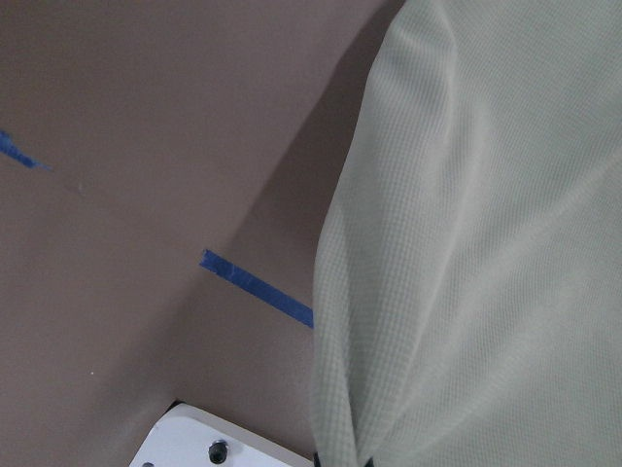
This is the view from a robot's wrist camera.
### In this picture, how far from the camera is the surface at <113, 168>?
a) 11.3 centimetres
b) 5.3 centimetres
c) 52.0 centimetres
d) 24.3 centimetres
d

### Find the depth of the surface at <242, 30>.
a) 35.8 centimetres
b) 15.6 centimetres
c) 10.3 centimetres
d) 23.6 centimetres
d

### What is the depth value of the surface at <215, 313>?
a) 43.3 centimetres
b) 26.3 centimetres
b

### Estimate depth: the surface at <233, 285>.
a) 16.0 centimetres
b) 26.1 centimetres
b

